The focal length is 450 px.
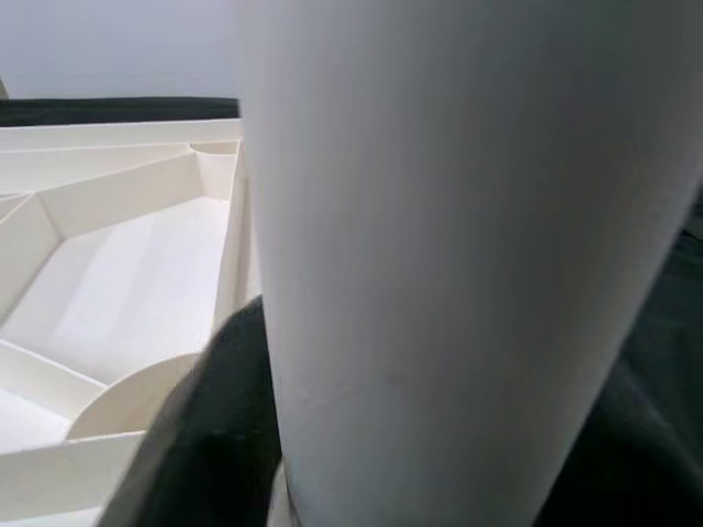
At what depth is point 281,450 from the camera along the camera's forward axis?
0.061 meters

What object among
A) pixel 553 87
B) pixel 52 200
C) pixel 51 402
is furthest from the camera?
pixel 52 200

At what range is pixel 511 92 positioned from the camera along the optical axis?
0.038m

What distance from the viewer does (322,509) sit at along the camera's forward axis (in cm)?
6.0

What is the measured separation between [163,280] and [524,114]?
0.226m

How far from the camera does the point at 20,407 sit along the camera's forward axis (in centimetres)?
15.4

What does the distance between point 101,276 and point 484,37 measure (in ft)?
0.808

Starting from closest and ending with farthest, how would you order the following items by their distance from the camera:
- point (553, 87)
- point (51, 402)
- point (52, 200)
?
point (553, 87), point (51, 402), point (52, 200)

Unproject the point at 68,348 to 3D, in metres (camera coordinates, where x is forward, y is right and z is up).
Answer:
(0.183, -0.118, -0.038)

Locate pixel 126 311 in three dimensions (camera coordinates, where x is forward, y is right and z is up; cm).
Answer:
(20.8, -10.6, -2.5)

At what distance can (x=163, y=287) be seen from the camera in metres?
0.227

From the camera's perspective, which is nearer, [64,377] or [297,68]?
[297,68]

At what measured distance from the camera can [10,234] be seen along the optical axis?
0.784 feet

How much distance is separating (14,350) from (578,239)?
214 mm

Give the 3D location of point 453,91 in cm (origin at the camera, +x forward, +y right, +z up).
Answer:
(3.9, 0.9, 1.5)

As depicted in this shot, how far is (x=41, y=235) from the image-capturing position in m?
0.250

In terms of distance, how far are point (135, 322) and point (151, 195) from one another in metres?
0.120

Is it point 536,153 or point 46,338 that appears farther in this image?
point 46,338

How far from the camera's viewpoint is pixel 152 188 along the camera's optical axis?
293 millimetres

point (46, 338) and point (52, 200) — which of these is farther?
point (52, 200)

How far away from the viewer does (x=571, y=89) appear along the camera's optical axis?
0.037 m
